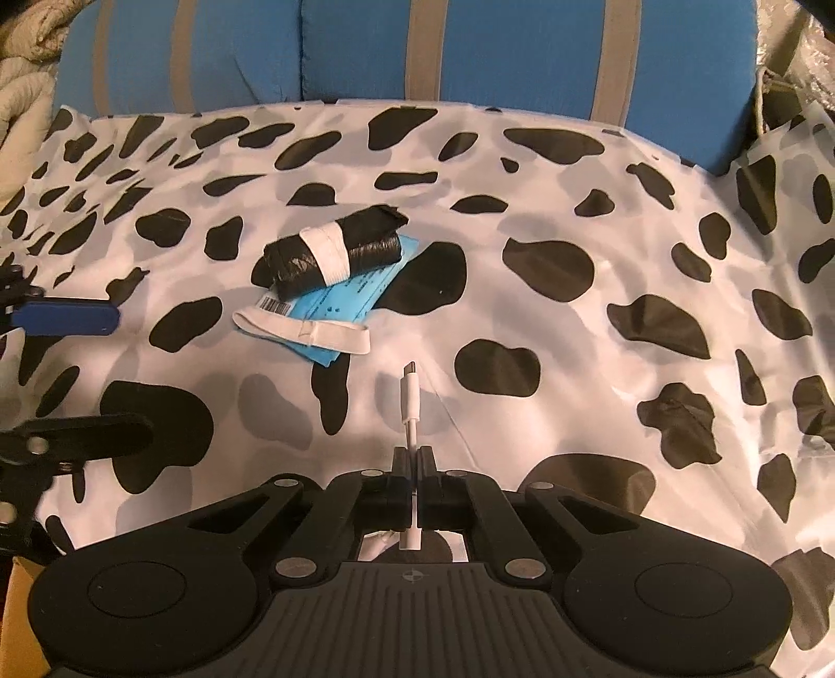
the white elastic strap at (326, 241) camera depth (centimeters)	23.4
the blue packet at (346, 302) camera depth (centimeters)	25.2
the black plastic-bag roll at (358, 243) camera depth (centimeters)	23.9
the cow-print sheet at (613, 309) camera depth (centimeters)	25.1
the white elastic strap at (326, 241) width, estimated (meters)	0.021
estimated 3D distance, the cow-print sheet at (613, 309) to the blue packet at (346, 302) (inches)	7.3
